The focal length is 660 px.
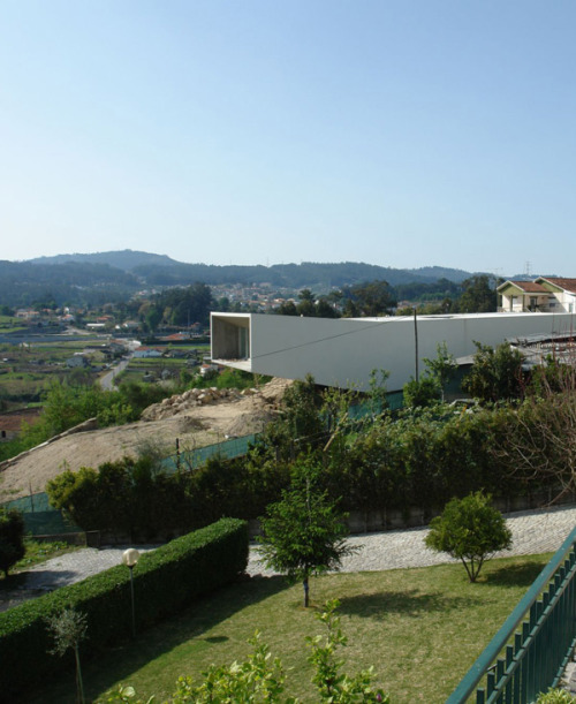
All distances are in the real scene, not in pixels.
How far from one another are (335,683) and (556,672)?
1929mm

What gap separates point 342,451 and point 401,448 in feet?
4.65

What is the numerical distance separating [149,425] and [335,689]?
23.1 metres

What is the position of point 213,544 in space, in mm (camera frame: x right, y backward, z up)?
(-1402, -12461, -3630)

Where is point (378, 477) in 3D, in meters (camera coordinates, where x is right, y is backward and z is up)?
(2.12, -15.51, -2.95)

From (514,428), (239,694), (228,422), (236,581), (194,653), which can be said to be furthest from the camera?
(228,422)

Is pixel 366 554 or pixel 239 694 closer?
pixel 239 694

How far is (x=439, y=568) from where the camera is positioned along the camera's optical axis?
1188 cm

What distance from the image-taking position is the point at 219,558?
494 inches

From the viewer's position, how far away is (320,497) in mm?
10781

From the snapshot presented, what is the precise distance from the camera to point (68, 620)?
8.88m

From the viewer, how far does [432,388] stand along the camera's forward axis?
968 inches

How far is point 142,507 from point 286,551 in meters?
6.33

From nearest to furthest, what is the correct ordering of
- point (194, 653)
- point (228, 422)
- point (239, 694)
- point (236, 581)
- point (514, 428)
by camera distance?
1. point (239, 694)
2. point (194, 653)
3. point (236, 581)
4. point (514, 428)
5. point (228, 422)

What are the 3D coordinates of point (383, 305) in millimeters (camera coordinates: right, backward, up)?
(10937, -76000, 5303)

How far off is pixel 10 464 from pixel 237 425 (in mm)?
8717

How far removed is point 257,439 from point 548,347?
14217 millimetres

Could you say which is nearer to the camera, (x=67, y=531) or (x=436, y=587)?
(x=436, y=587)

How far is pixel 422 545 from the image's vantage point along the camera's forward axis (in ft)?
44.6

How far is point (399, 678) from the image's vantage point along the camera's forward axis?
7.21m

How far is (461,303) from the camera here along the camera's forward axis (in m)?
74.2

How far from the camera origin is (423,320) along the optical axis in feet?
99.8
